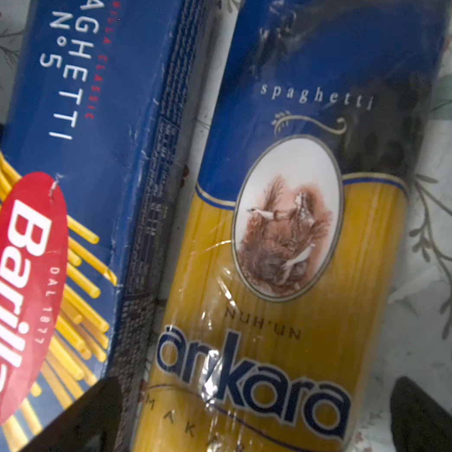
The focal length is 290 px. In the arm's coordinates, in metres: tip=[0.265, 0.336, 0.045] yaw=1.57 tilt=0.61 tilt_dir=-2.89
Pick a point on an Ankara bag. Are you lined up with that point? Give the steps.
Ankara bag: pixel (286, 343)
Where the gripper would land, going straight down: (256, 383)
Error right in the picture ~ 0.010 m
Error up in the picture ~ 0.013 m
Picture right, in the arm's axes = (cos(yaw), sin(yaw)) = (cos(1.57), sin(1.57)) = (0.001, 1.000)
Picture up, in the arm's axes = (-sin(yaw), cos(yaw)) = (-1.000, 0.001)
Move = error right * picture right + error up * picture up = 0.010 * (0.001, 1.000) + 0.013 * (-1.000, 0.001) = (-0.013, 0.010) m
Goal = tip + move = (0.265, 0.336) + (-0.013, 0.010) = (0.252, 0.346) m
Distance to move = sqrt((-0.013)**2 + 0.010**2) = 0.016 m
Lined up (within 0.02 m)? 0.016 < 0.02, so yes
